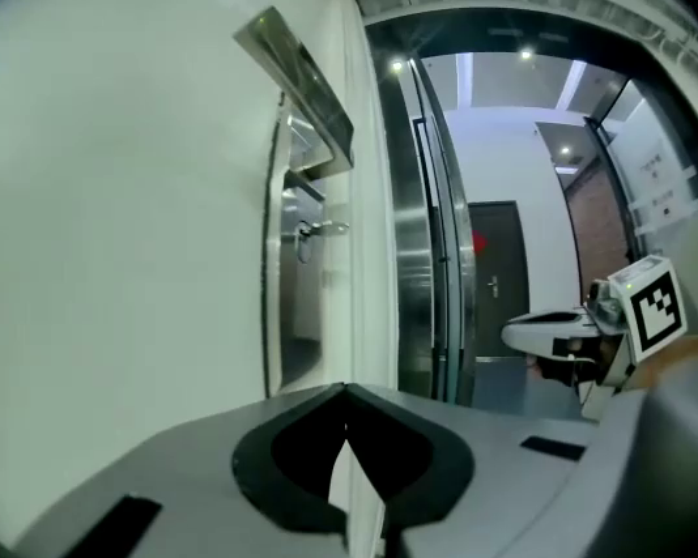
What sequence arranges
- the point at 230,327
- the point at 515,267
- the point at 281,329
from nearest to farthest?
the point at 230,327 < the point at 281,329 < the point at 515,267

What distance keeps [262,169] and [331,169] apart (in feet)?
0.200

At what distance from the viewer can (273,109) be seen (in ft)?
0.483

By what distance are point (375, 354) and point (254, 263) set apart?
179mm

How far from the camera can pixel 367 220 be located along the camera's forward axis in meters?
0.245

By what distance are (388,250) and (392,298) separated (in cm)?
7.0

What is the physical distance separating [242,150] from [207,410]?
0.181 m

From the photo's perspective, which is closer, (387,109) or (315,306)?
(315,306)

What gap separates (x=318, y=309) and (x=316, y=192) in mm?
119

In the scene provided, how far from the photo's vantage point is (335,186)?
219 millimetres

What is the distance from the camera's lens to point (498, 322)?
2.488m

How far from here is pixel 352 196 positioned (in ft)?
0.737

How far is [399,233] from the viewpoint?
19.14 inches

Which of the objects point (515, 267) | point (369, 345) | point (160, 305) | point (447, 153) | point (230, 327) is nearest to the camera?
point (160, 305)

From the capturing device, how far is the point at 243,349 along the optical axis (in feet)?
0.397

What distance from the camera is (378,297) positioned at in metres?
0.248

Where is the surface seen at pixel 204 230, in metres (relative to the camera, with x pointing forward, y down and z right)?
(0.100, -0.030, -0.086)

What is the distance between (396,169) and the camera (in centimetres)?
50.5

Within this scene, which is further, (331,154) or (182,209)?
(331,154)

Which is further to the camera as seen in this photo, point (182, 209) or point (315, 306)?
point (315, 306)

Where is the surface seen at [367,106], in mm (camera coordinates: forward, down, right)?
(285, -306, 36)

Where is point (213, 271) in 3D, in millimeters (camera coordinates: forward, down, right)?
(106, -5, -82)

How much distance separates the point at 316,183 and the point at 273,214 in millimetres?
69
